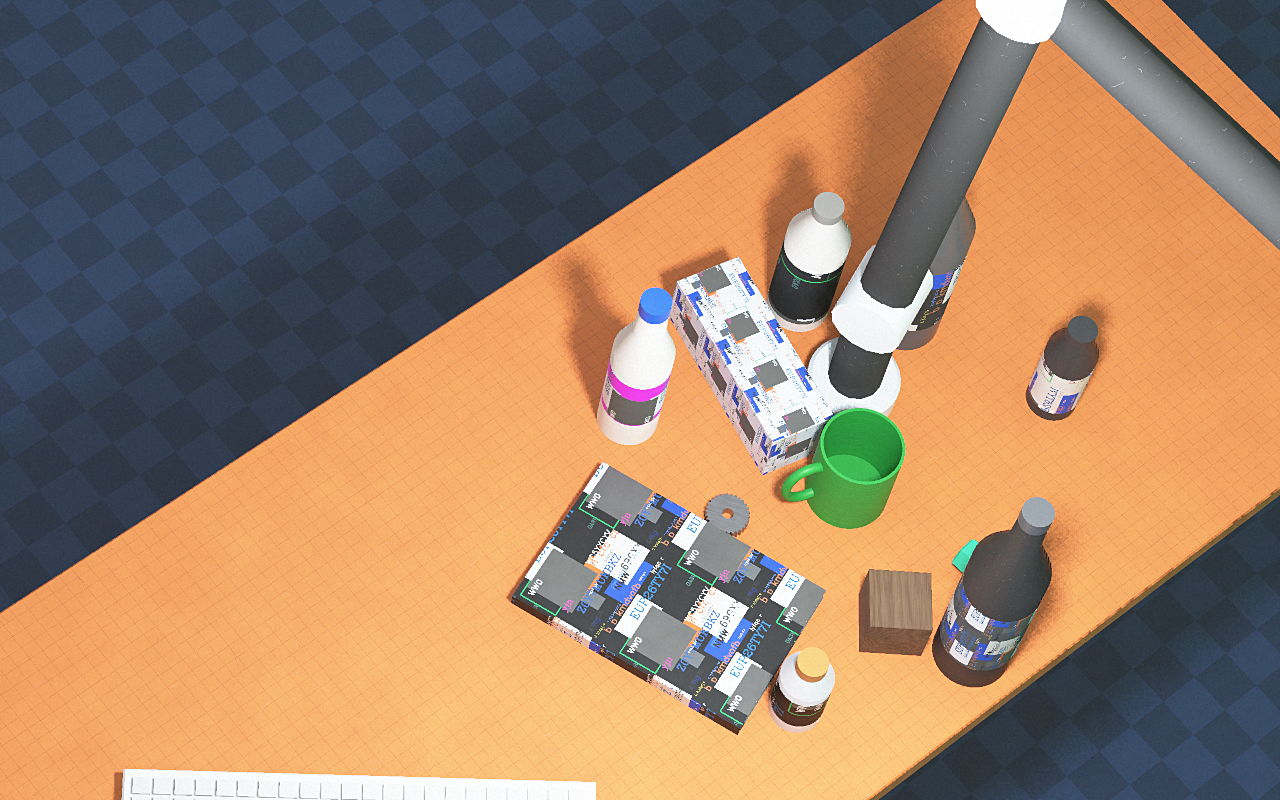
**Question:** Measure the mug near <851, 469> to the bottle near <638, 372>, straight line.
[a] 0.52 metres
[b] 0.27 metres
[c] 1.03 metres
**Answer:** [b]

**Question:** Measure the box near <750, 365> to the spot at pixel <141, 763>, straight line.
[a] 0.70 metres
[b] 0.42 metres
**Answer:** [a]

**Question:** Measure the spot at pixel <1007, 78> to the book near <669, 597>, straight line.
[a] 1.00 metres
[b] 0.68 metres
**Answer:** [b]

